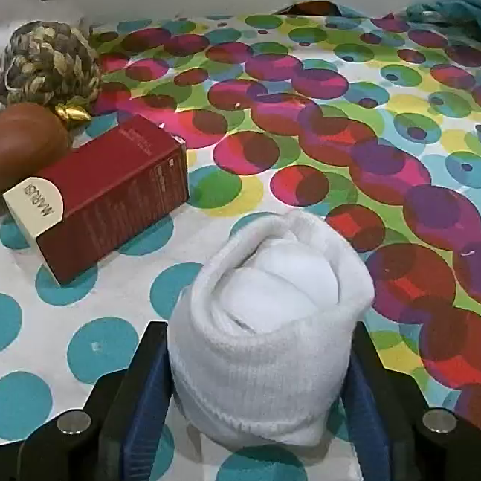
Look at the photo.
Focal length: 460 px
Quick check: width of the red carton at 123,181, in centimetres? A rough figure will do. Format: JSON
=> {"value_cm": 4}
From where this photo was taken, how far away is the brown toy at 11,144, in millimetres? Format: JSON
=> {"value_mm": 150}
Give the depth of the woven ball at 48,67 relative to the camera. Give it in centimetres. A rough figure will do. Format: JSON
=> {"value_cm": 17}
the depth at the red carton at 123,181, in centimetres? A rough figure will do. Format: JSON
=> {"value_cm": 14}
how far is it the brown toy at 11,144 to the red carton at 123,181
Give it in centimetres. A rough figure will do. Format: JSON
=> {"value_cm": 5}
